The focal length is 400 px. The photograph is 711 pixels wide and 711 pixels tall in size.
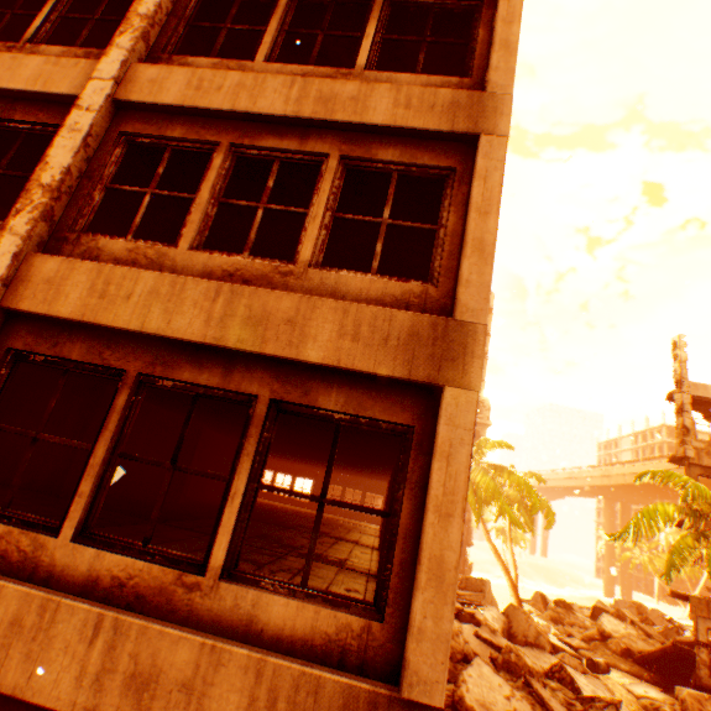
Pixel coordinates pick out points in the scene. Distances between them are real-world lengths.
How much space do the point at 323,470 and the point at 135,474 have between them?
1669cm

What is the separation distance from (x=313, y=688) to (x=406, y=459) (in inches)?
71.1

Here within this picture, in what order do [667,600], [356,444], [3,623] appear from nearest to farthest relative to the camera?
[3,623], [356,444], [667,600]

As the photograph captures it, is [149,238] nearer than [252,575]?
No

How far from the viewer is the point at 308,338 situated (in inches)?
149

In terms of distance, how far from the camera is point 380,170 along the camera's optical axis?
15.5ft

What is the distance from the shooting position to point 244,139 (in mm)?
4927

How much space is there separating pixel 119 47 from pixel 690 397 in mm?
24077

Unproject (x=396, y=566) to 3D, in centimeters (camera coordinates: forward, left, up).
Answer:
(316, -33, -171)

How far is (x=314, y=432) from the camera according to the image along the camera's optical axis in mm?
9973

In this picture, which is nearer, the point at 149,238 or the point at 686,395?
the point at 149,238

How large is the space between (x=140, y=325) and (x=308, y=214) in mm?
2155

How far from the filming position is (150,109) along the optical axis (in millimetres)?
5149

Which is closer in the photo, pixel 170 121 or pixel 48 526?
pixel 48 526

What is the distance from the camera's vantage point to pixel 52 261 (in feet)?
14.0

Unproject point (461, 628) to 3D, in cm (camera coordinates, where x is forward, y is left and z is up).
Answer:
(1309, -357, -920)

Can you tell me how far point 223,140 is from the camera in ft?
16.2

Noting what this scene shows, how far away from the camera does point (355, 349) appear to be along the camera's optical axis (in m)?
3.71

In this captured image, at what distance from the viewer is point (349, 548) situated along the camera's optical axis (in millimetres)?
10709

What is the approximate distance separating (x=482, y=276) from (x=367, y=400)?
166cm

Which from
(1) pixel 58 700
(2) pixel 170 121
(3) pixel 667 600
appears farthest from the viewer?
(3) pixel 667 600

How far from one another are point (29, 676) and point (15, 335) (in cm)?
311

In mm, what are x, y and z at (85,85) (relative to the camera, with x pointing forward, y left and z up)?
(5154, 3467, 3459)
